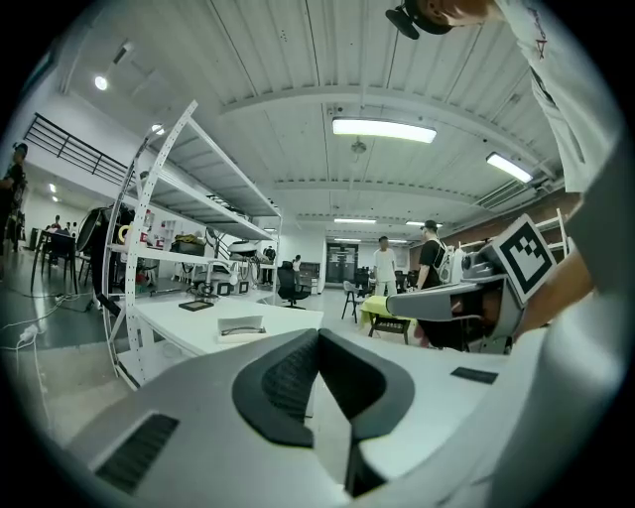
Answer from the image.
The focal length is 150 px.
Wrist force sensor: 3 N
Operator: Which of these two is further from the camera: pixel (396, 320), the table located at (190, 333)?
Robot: pixel (396, 320)
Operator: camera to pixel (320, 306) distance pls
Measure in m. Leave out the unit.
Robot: 3.77
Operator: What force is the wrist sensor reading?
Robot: The wrist force sensor reads 3 N.
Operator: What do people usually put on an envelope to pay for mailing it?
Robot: A postage stamp
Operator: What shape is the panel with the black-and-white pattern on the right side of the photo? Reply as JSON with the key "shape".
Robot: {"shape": "square"}
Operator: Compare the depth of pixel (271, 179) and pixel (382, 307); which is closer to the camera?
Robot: pixel (382, 307)
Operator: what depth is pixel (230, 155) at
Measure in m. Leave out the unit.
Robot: 2.19
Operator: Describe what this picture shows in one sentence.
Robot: A wide fisheye view from a gripper shows a bright indoor workspace with a white metal shelf, tables, chairs, several people and a ceiling with long lights.
